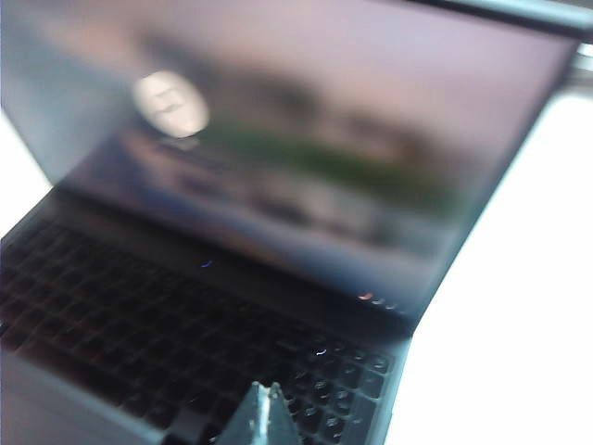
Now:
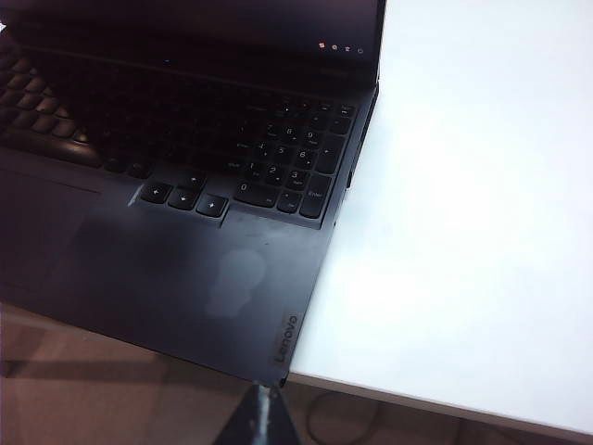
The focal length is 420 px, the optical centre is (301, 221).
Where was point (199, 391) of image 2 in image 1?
out of view
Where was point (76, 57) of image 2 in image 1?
[112, 248]
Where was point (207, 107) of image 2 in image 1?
[237, 336]
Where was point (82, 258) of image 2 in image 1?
out of view
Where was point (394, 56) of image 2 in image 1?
hidden
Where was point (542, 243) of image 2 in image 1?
out of view
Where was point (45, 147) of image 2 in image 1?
[67, 368]
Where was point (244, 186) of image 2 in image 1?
out of view
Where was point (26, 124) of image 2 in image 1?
[51, 332]
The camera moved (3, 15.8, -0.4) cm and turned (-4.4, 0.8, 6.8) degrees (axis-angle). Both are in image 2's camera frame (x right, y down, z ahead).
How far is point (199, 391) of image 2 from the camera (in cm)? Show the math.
Match in image 1: out of view, so can't triangulate
Estimated depth: about 94.1 cm
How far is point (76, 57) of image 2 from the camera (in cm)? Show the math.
Match in image 1: (112, 248)
Lens distortion: small
With the camera's turn undone = (112, 248) rotated by (4.4, -0.8, -6.8) degrees = (108, 238)
Shift in y = 238 - 57 = 181 px
Pixels from centre = 238 - 221 = 17 px
Depth = (focal length * move down - pixels from centre * move ahead) / shift = (420 * 15.8 - 17 * (-0.4)) / 181 = (6636 - (-6.8)) / 181 = 6642.8 / 181 = 36.7 cm
